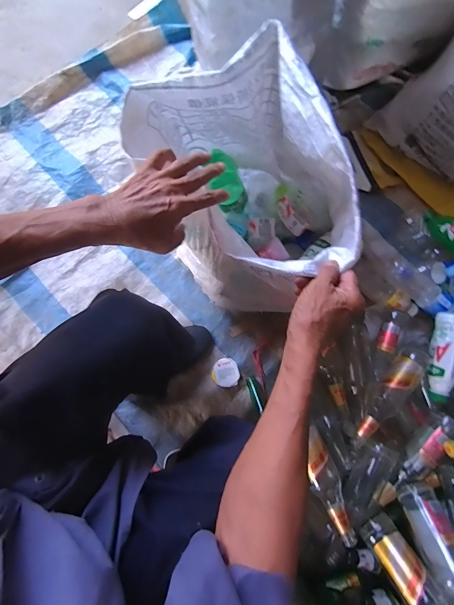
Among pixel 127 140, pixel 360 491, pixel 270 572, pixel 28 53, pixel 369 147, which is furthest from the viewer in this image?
pixel 28 53

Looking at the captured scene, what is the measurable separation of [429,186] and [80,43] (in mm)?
1165

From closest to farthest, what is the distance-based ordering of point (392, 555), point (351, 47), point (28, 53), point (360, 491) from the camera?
point (392, 555)
point (360, 491)
point (351, 47)
point (28, 53)

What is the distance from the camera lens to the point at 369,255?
0.868 metres

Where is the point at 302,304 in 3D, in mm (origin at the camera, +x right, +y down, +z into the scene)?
(89, 2, 382)

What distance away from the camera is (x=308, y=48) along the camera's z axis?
0.683 metres

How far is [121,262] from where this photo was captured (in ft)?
2.867

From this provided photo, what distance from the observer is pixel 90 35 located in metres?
1.037

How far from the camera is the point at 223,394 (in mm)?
808

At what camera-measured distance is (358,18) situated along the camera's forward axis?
72.3 centimetres

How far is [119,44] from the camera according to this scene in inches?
38.61

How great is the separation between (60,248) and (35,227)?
3.1 cm

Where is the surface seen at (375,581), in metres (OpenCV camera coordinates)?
(0.316, 0.592, 0.682)

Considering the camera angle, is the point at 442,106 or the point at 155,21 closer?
the point at 442,106

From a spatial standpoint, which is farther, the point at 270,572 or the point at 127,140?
the point at 127,140

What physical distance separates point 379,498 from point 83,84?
1353 mm

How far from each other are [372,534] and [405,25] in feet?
3.533

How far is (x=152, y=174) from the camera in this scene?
1.286 ft

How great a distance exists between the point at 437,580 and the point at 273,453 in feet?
1.707

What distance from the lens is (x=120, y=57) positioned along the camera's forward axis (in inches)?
39.39

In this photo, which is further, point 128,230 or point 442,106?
point 442,106

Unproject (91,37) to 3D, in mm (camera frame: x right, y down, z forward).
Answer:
(-436, -855, 1037)

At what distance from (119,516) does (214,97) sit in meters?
0.589
